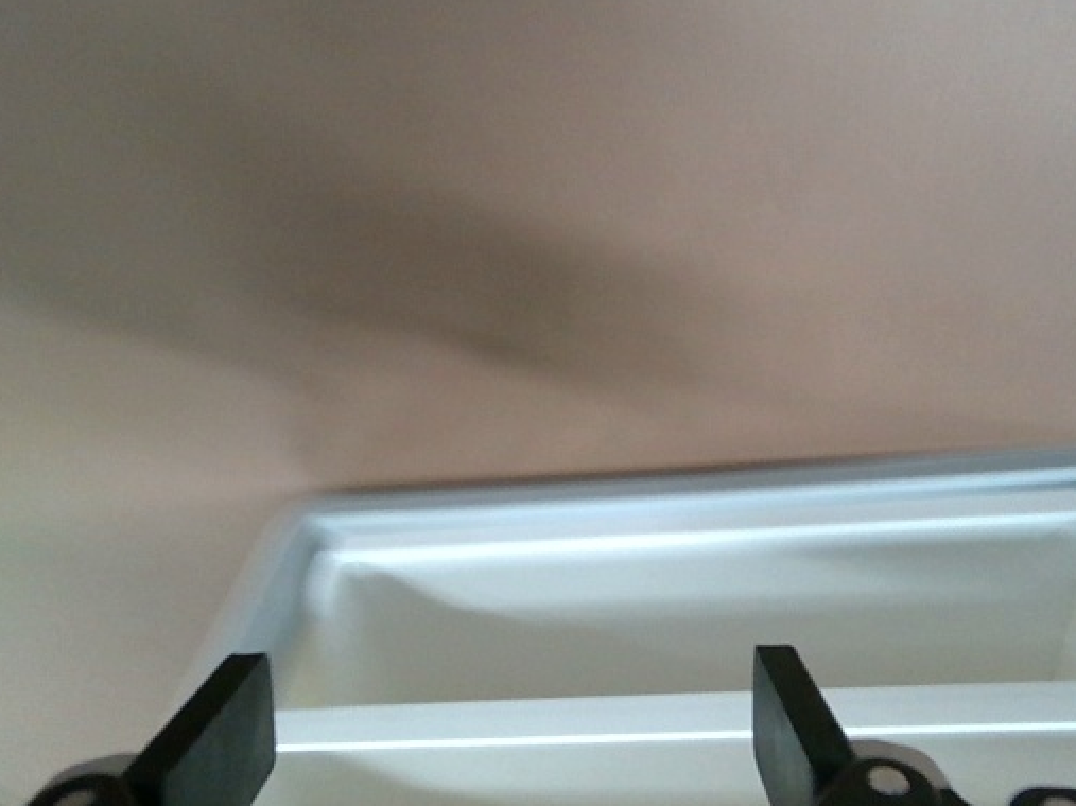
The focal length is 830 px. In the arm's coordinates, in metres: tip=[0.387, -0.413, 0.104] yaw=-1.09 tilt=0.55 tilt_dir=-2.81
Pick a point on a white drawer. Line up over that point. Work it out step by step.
White drawer: at (731, 607)
Going straight down, the gripper lands at: (566, 345)
Error right in the picture ≈ 0.057 m
Error up in the picture ≈ -0.081 m
Picture right, in the arm's axes = (cos(yaw), sin(yaw)) = (cos(-1.09), sin(-1.09)) = (0.462, -0.887)
Picture up, in the arm's axes = (-sin(yaw), cos(yaw)) = (0.887, 0.462)
Move = error right × picture right + error up × picture up = 0.057 × (0.462, -0.887) + (-0.081) × (0.887, 0.462) = (-0.046, -0.088) m
Goal = tip + move = (0.387, -0.413) + (-0.046, -0.088) = (0.341, -0.501) m
Length of the move = √((-0.046)² + (-0.088)²) = 0.099 m
Lined up to begin with (within 0.02 m)? 0.099 ≥ 0.02, so no
